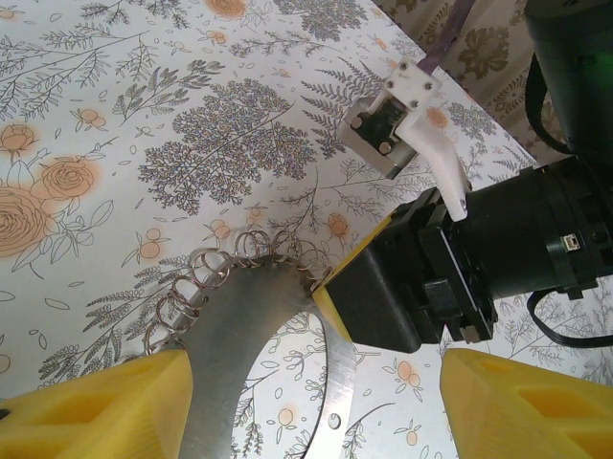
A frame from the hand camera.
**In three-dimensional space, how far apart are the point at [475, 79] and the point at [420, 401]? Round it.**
46 cm.

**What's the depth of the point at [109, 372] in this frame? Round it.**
8 cm.

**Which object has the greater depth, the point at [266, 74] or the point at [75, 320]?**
The point at [266, 74].

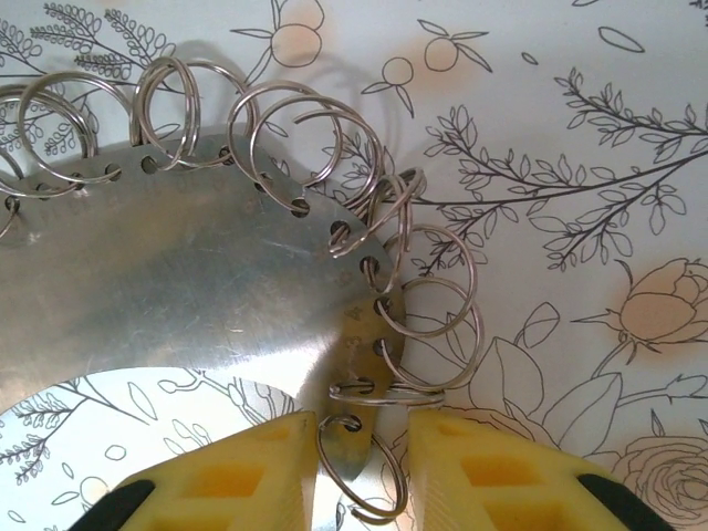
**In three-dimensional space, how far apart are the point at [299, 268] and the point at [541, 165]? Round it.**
5 cm.

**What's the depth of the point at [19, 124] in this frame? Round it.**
10 cm.

